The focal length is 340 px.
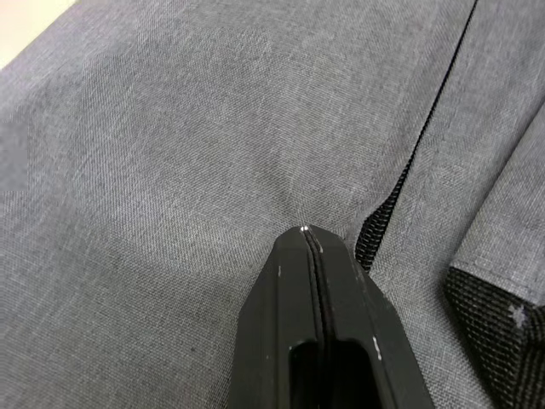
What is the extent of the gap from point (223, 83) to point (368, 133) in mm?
49

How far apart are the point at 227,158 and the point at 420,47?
0.07 m

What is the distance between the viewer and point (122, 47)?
11.2 cm

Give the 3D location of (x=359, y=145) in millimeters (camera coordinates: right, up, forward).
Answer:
(26, 18, 101)

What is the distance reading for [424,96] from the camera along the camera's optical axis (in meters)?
0.10

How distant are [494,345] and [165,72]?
0.12 meters

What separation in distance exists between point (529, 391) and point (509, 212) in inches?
1.63

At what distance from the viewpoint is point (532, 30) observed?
108 millimetres

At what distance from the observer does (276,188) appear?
10.0cm

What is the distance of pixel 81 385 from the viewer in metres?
0.08

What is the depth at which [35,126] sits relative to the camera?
0.348ft

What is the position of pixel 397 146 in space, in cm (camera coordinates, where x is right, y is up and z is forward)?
(3.7, 1.7, 10.0)

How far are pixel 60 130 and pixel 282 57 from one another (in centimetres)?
7.5

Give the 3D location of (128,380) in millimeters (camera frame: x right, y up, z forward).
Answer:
(-36, -44, 83)

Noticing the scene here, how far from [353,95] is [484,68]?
43mm

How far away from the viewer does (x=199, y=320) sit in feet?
0.29

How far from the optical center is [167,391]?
0.08m

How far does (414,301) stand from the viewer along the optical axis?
86mm
